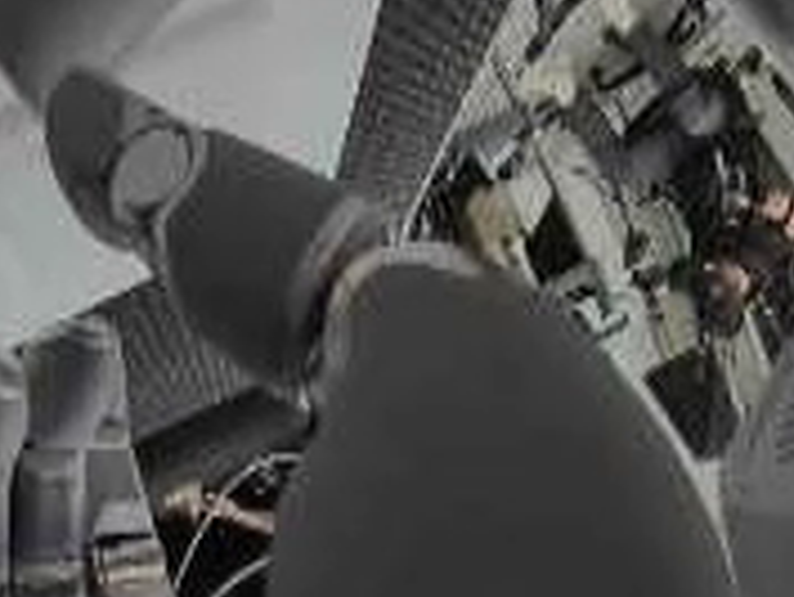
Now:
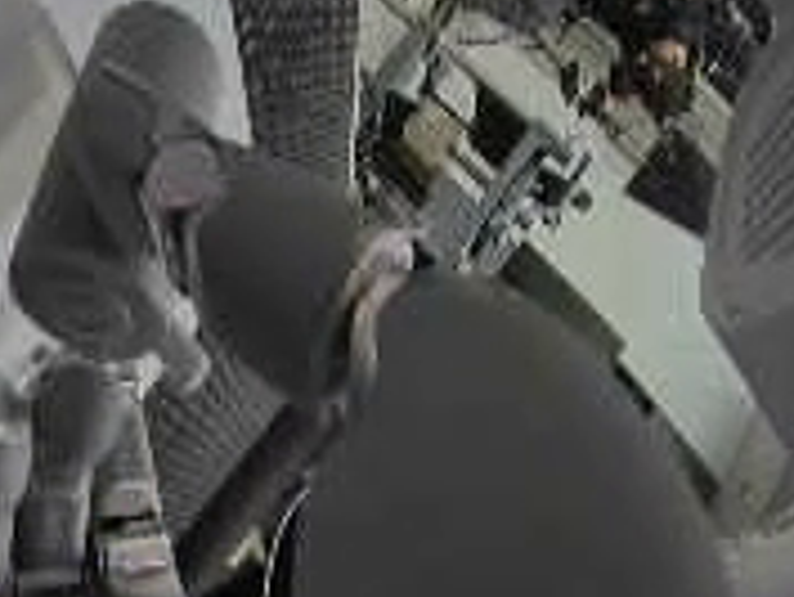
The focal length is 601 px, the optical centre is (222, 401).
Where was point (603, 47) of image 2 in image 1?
[675, 236]
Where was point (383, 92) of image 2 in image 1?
[466, 151]
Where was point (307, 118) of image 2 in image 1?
[412, 99]
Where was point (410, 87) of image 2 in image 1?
[491, 161]
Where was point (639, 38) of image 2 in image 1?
[711, 247]
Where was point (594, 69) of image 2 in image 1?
[659, 251]
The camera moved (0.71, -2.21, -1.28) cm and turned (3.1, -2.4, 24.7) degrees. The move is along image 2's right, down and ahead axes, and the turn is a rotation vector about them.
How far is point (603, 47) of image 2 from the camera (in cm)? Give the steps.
Match in image 1: (675, 236)
Lens distortion: too large to triangulate
Depth ≈ 212.5 cm
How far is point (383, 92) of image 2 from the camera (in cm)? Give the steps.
Match in image 1: (466, 151)
Lens distortion: too large to triangulate
Depth ≈ 119.4 cm
